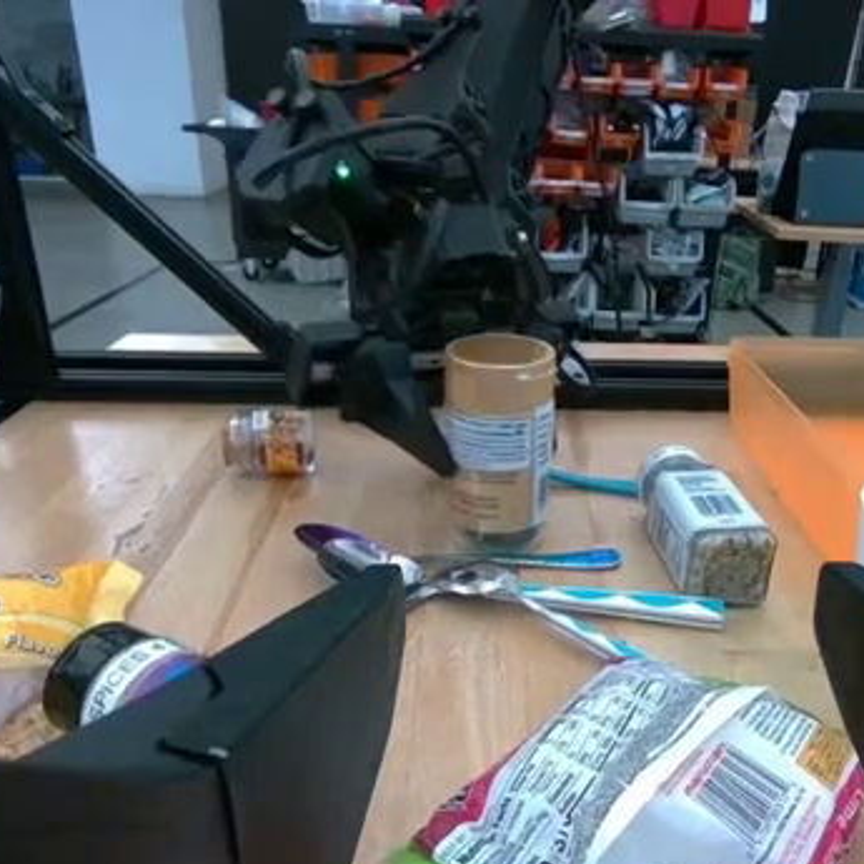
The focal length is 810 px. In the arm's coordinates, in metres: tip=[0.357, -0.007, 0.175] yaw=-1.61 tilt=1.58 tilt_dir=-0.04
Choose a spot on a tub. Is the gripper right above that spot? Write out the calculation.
Tub: at (504, 432)
Going straight down, the gripper lands: below the image
Gap right in the image ≈ -0.022 m
Gap up in the image ≈ 0.297 m
Image right, in the arm's axes = (cos(yaw), sin(yaw)) = (cos(-1.61), sin(-1.61)) = (-0.039, -0.999)
Image up, in the arm's axes = (-sin(yaw), cos(yaw)) = (0.999, -0.039)
Move = gap right × image right + gap up × image up = -0.022 × (-0.039, -0.999) + 0.297 × (0.999, -0.039) = (0.298, 0.010) m
Target = tip + move = (0.357, -0.007) + (0.298, 0.010) = (0.655, 0.003) m
Length of the move = √(0.298² + 0.010²) = 0.298 m
Lined up (within 0.02 m)? 0.298 ≥ 0.02, so no
